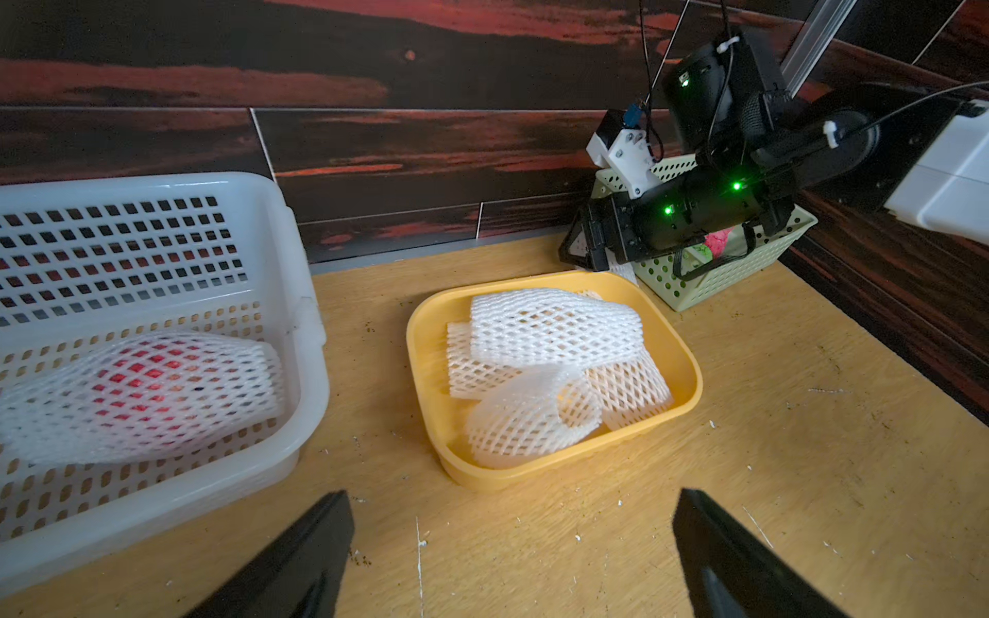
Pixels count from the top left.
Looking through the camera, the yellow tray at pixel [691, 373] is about 308 mm away.
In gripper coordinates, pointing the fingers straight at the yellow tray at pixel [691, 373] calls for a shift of 163 mm right and 96 mm down.
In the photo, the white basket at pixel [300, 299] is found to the left of the gripper.
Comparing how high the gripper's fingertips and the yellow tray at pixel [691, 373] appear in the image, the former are lower.
